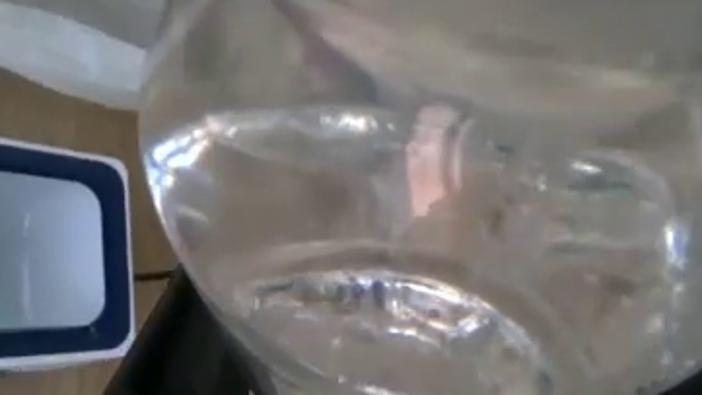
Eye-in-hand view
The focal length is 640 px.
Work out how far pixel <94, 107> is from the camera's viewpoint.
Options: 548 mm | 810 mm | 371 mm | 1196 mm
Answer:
371 mm
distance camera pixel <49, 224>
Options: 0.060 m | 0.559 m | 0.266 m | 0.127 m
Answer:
0.266 m
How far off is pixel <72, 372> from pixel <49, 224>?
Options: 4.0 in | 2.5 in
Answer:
4.0 in
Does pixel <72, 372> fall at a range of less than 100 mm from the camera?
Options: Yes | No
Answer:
No
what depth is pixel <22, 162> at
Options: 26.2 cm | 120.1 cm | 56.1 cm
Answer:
26.2 cm
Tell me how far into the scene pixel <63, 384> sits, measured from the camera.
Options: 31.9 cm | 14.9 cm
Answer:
31.9 cm
